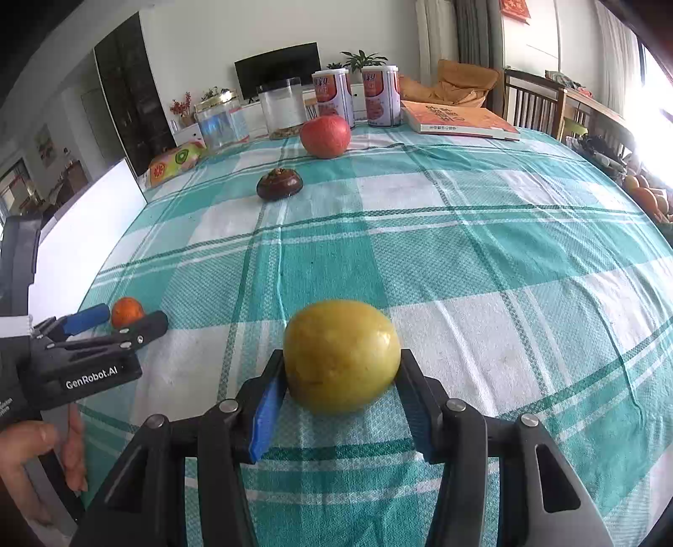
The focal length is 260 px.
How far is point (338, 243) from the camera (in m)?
0.19
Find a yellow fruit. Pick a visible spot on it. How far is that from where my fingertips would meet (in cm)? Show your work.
Where the fingertips would meet: at (342, 360), depth ≈ 12.9 cm
Yellow fruit: at (342, 346), depth ≈ 9.1 cm
Ahead = object depth - fingertip depth = 9.1 - 12.9 = -3.8 cm
Right of the fingertips ≈ 0.0 cm
Down from the fingertips ≈ -1.6 cm
Distance = sqrt(ahead^2 + right^2 + down^2) = sqrt((-3.8)^2 + 0.0^2 + (-1.6)^2) = 4.1 cm
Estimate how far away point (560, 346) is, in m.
0.11
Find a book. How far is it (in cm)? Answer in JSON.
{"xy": [426, 118], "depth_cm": 34.8}
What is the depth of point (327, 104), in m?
0.36
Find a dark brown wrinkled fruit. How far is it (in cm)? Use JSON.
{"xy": [281, 183], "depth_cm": 23.7}
